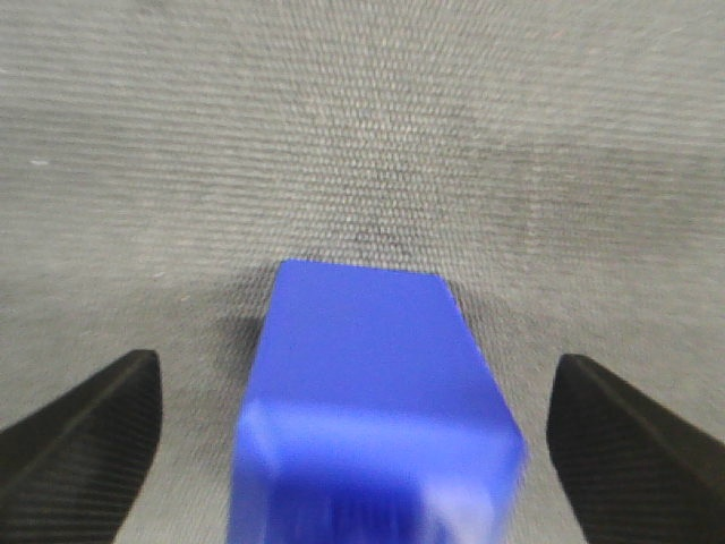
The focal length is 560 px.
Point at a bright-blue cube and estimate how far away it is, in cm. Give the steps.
Pixel: (378, 436)
Edge pixels: (244, 400), (512, 418)
Span in the image = √((512 - 244)² + (418 - 400)²) = 269 px
Real span ≈ 4.4 cm
Depth = focal length × real span / span in the image = 560 × 4.4 / 269 = 9.2 cm
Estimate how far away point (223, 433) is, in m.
0.167
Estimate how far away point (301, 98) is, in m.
0.139
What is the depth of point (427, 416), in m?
0.090
